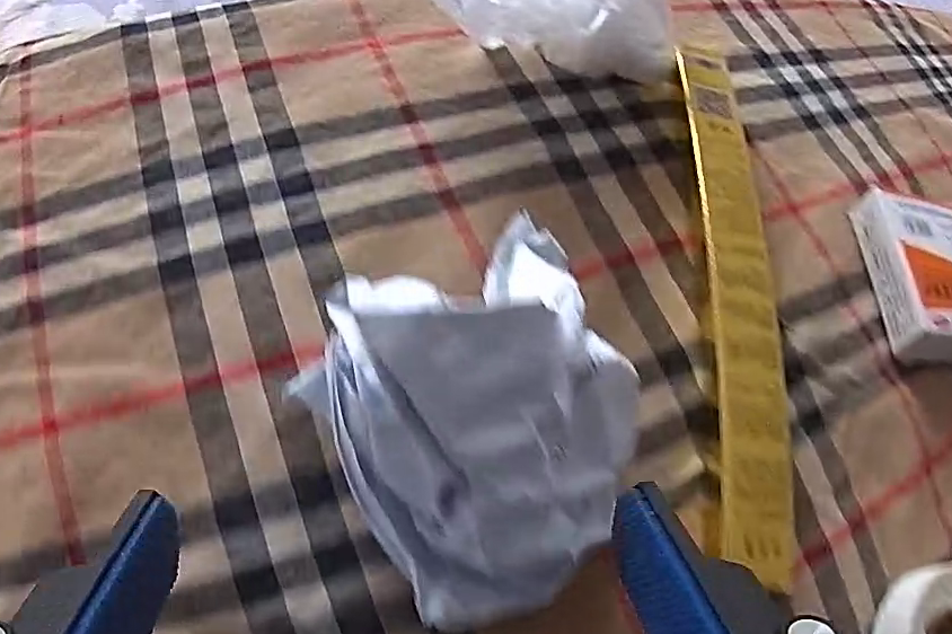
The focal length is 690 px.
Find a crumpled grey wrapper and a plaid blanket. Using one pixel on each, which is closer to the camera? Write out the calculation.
Crumpled grey wrapper: pixel (473, 415), depth ≈ 9.7 cm
Plaid blanket: pixel (61, 274), depth ≈ 15.1 cm
Depths: 9.7 < 15.1
Answer: crumpled grey wrapper
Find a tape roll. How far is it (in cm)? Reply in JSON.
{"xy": [937, 607], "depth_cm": 12.0}
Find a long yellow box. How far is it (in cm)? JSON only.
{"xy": [733, 296], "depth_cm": 14.9}
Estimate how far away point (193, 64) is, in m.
0.183
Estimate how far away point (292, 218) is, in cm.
16.3
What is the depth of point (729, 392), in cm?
13.8
